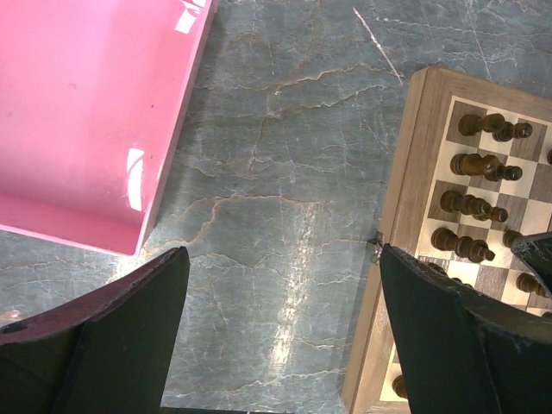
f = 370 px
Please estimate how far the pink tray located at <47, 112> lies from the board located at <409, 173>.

About 255 mm

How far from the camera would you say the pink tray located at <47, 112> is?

About 247 mm

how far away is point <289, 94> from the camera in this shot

About 278 mm

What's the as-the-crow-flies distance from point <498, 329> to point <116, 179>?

About 249 mm

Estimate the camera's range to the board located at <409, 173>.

About 279 mm

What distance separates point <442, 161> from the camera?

About 281 mm

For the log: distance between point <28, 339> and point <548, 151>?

About 362 mm

